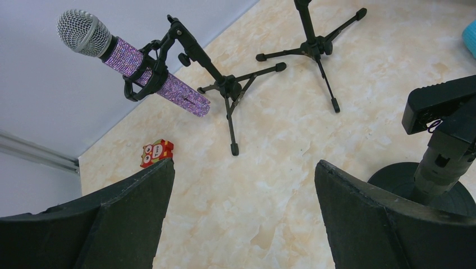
Determine how far the end effector tips are from the purple microphone at <147, 72>.
a) 12cm
b) 26cm
Answer:
b
Relative to my gripper, is the tripod stand at <228, 89> on the left or the right?
a) right
b) left
Answer:
b
How much further along its pointing direction must the tool tip go to reach the level of the tripod stand at <228, 89>?
a) 25cm
b) 13cm
Answer:
a
